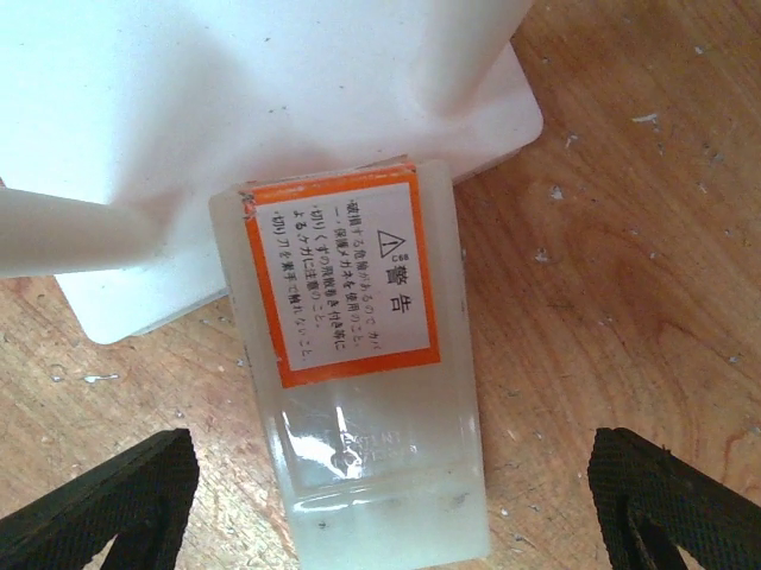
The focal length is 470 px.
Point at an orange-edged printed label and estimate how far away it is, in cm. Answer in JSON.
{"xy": [339, 240], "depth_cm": 9.2}
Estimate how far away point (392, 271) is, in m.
0.094
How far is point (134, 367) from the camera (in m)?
0.125
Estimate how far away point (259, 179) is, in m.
0.108
